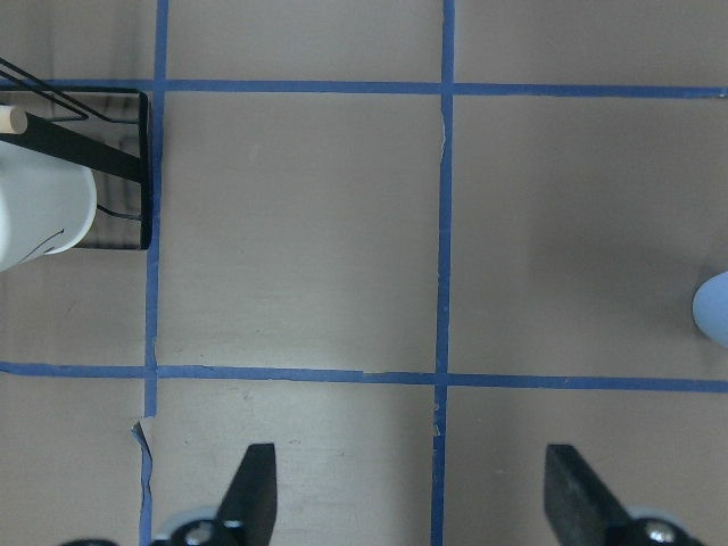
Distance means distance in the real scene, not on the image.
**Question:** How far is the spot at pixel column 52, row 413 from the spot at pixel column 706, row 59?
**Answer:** 0.617 meters

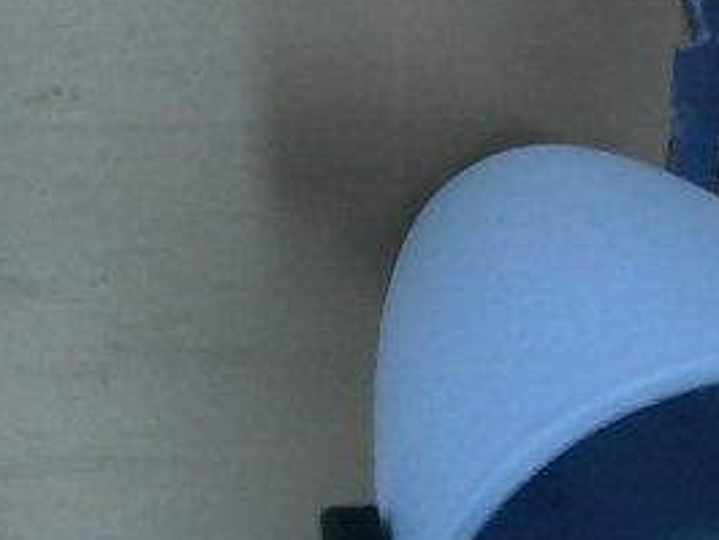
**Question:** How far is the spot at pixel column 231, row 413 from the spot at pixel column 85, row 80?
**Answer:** 0.072 meters

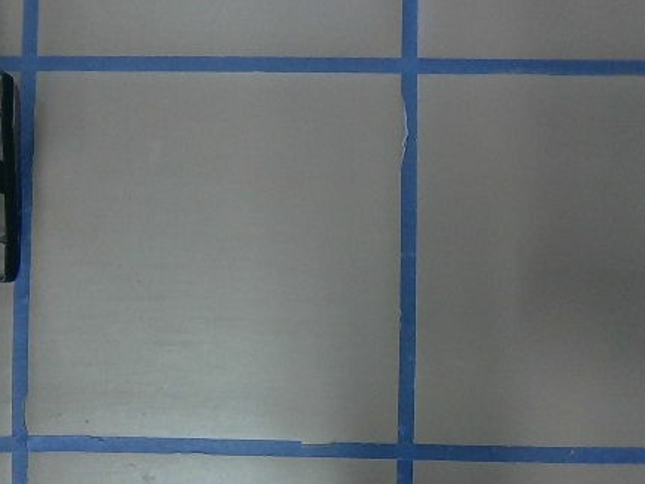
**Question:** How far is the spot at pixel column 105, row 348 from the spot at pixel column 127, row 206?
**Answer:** 0.090 meters

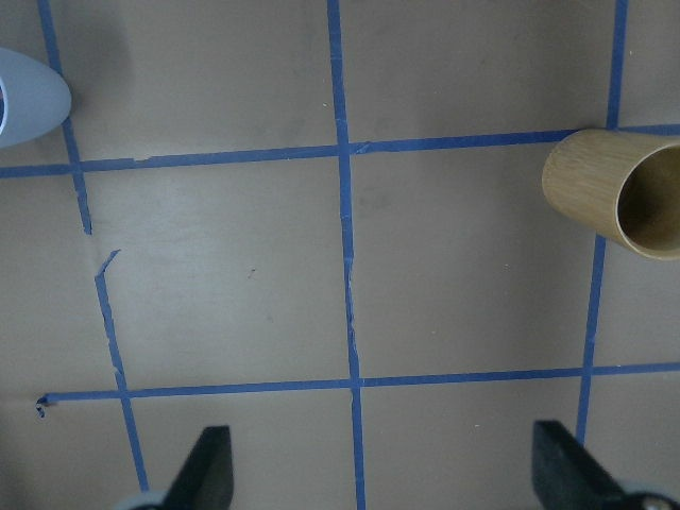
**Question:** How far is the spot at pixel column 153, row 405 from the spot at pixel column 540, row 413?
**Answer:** 0.413 meters

